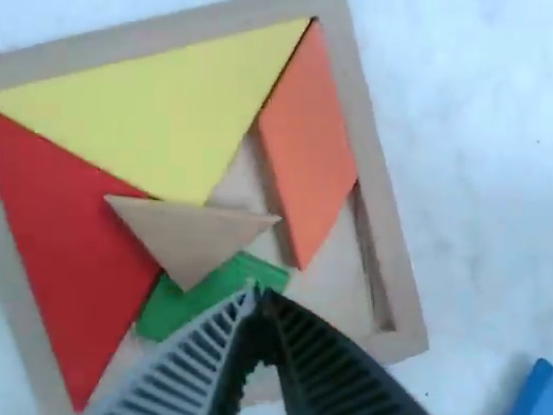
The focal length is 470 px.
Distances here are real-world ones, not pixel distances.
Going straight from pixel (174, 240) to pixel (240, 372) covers 2 inches.
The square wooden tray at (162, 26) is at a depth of 5 inches.
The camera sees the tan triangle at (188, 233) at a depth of 5 inches.
